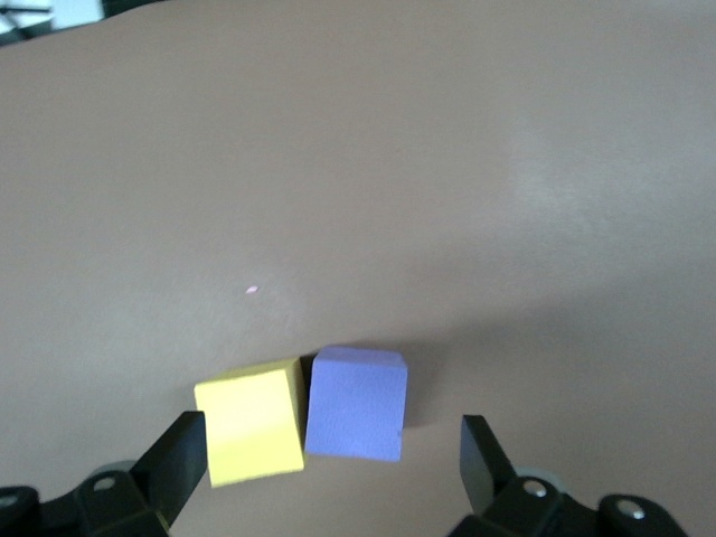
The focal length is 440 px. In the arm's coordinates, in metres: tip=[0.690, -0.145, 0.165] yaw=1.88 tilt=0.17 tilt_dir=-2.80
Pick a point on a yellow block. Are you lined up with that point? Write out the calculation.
Yellow block: pixel (252, 405)
Spot straight below the gripper: (346, 386)
Offset right in the image ≈ -0.059 m
Offset up in the image ≈ -0.011 m
Image right, in the arm's axes = (cos(yaw), sin(yaw)) = (cos(1.88), sin(1.88)) = (-0.304, 0.953)
Image up, in the arm's axes = (-sin(yaw), cos(yaw)) = (-0.953, -0.304)
Move = offset right × image right + offset up × image up = -0.059 × (-0.304, 0.953) + (-0.011) × (-0.953, -0.304) = (0.028, -0.053) m
Target = tip + move = (0.690, -0.145) + (0.028, -0.053) = (0.718, -0.198) m
Distance to move = √(0.028² + (-0.053)²) = 0.060 m
Lined up (within 0.02 m)? 0.060 ≥ 0.02, so no
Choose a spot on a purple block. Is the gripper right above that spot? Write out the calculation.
Purple block: pixel (359, 385)
Spot straight below the gripper: (346, 386)
Offset right in the image ≈ 0.009 m
Offset up in the image ≈ 0.000 m
Image right, in the arm's axes = (cos(yaw), sin(yaw)) = (cos(1.88), sin(1.88)) = (-0.304, 0.953)
Image up, in the arm's axes = (-sin(yaw), cos(yaw)) = (-0.953, -0.304)
Move = offset right × image right + offset up × image up = 0.009 × (-0.304, 0.953) + 0.000 × (-0.953, -0.304) = (-0.003, 0.009) m
Target = tip + move = (0.690, -0.145) + (-0.003, 0.009) = (0.687, -0.136) m
Distance to move = √((-0.003)² + 0.009²) = 0.009 m
Lined up (within 0.02 m)? 0.009 < 0.02, so yes
